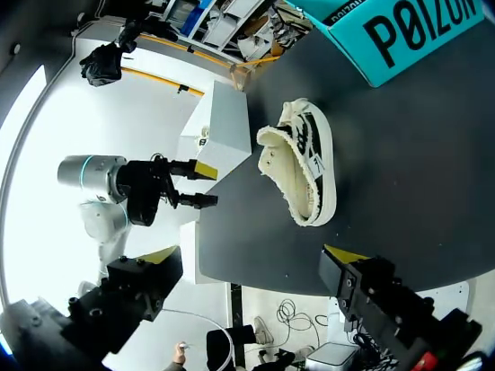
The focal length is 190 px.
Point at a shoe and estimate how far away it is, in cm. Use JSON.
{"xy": [301, 163], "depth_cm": 28.3}
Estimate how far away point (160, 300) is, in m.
0.083
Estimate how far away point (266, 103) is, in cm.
54.8
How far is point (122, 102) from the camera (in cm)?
144.5
